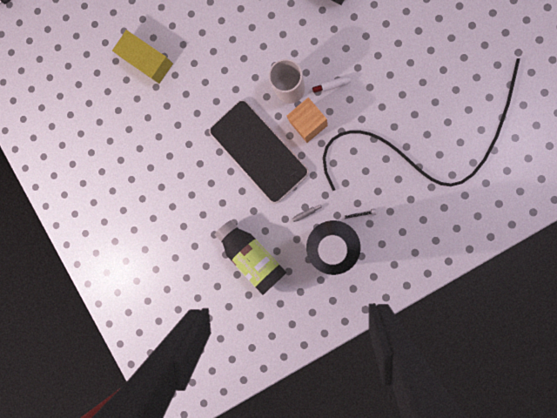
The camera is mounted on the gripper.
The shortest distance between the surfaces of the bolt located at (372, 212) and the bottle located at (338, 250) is 0.5 centimetres.
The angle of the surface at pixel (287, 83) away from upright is 90°.
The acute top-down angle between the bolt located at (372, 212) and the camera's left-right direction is 10°.
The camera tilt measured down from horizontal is 81°.
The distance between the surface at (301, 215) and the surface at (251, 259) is 9.2 centimetres.
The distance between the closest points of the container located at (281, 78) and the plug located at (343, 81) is 1.0 centimetres.
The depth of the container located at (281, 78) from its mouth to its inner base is 4.6 centimetres.
